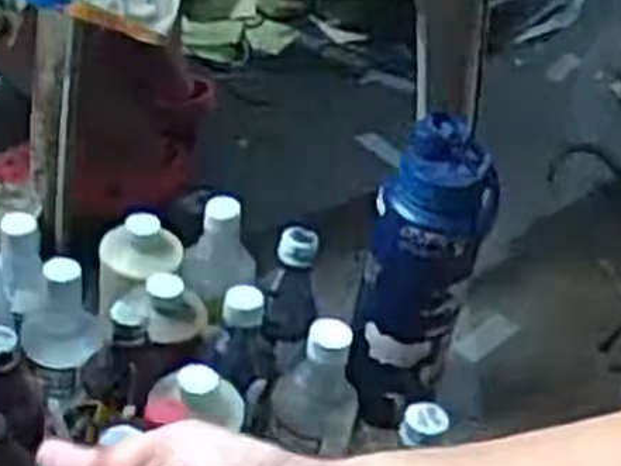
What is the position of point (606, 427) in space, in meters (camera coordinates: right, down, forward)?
(0.099, 0.065, 0.384)

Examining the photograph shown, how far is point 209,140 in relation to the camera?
1.328 m

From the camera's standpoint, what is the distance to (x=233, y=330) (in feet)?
2.823

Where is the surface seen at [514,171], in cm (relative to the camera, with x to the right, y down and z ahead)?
(25.2, -7.7, 140.4)

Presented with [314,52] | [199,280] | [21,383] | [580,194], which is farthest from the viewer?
[314,52]

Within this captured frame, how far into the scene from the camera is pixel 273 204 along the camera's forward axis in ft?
4.474

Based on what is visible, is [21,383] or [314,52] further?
[314,52]

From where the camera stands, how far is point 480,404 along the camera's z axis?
1077 millimetres

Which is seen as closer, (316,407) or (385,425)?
(316,407)

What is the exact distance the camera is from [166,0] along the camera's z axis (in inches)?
34.88

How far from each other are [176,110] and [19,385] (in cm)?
52.9

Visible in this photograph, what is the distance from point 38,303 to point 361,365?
11.39 inches

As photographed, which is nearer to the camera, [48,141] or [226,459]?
[226,459]

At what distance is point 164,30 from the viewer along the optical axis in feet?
2.966

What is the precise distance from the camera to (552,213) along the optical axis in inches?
53.65

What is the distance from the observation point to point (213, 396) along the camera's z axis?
32.38 inches

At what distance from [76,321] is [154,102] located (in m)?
0.455

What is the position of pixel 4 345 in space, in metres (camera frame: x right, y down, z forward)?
(-0.221, 0.082, 0.783)

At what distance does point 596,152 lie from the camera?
1419 mm

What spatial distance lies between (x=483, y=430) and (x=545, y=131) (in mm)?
557

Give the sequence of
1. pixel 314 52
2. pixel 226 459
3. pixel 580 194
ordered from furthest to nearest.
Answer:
pixel 314 52, pixel 580 194, pixel 226 459

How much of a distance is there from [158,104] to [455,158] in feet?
1.682

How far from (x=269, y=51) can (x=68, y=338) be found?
2.524ft
